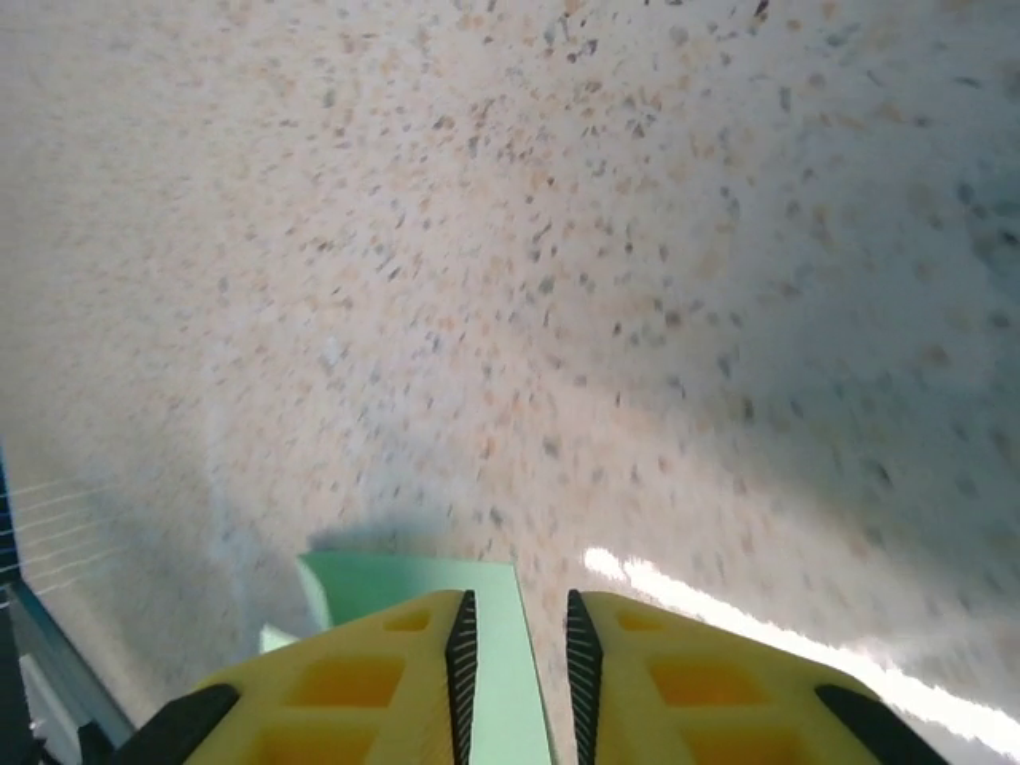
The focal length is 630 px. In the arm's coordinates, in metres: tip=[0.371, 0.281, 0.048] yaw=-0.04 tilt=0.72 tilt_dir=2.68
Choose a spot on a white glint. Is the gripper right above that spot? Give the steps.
White glint: pixel (972, 721)
Where the gripper would land: (652, 528)
Gap right in the image ~ 0.055 m
Gap up in the image ~ -0.018 m
Image right, in the arm's axes = (cos(yaw), sin(yaw)) = (cos(-0.04), sin(-0.04)) = (0.999, -0.040)
Image up, in the arm's axes = (-sin(yaw), cos(yaw)) = (0.040, 0.999)
Move = gap right * image right + gap up * image up = 0.055 * (0.999, -0.040) + (-0.018) * (0.040, 0.999) = (0.054, -0.020) m
Target = tip + move = (0.371, 0.281) + (0.054, -0.020) = (0.425, 0.261) m
Distance to move = sqrt(0.054**2 + (-0.020)**2) = 0.058 m
Lined up (within 0.02 m)? 0.058 >= 0.02, so no
